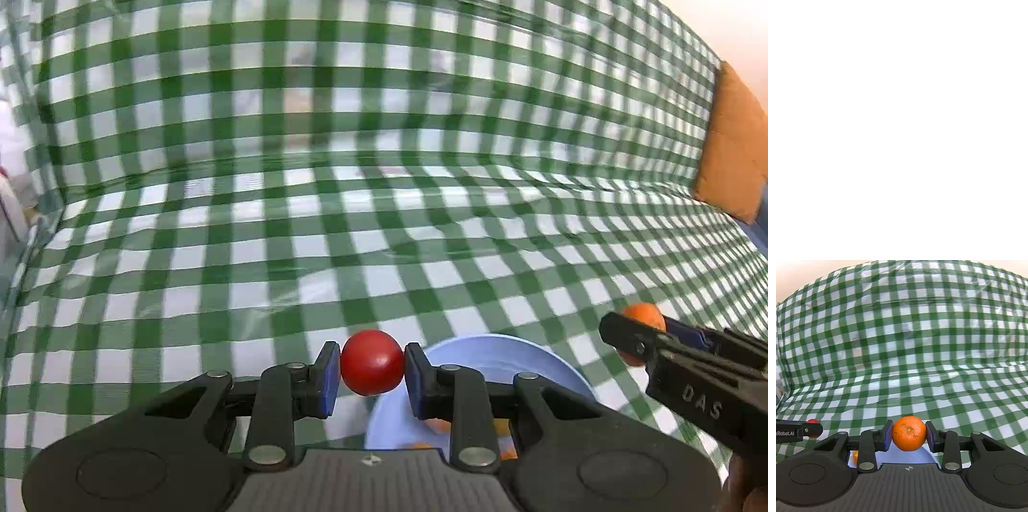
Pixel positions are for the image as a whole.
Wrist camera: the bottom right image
<question>please estimate depth for pixel <993, 311>
I need it in cm. Digits only.</question>
<answer>42.3</answer>
<question>please estimate depth for the orange mandarin @ <909, 433>
I need it in cm. Digits only.</question>
<answer>12.0</answer>
<question>please estimate depth for pixel <832, 276>
I need it in cm. Digits only.</question>
<answer>39.0</answer>
